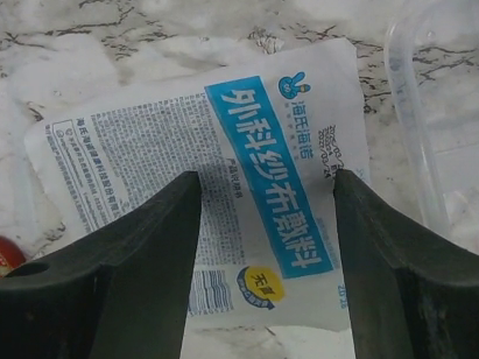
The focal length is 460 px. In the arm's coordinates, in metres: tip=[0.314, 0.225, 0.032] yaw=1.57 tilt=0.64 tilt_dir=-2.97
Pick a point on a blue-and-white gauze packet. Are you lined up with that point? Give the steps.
Blue-and-white gauze packet: pixel (259, 131)
Where the gripper would land, going straight down: (267, 179)
Offset right in the picture ≈ -0.002 m
Offset up in the picture ≈ 0.016 m
Picture right, in the arm's axes = (cos(yaw), sin(yaw)) = (cos(1.57), sin(1.57)) = (0.001, 1.000)
Picture up, in the arm's axes = (-sin(yaw), cos(yaw)) = (-1.000, 0.001)
Move = offset right * picture right + offset up * picture up = -0.002 * (0.001, 1.000) + 0.016 * (-1.000, 0.001) = (-0.016, -0.002) m
Target = tip + move = (0.314, 0.225) + (-0.016, -0.002) = (0.298, 0.223) m
Length of the move = sqrt((-0.016)^2 + (-0.002)^2) = 0.016 m
Lined up (within 0.02 m)? 0.016 < 0.02, so yes
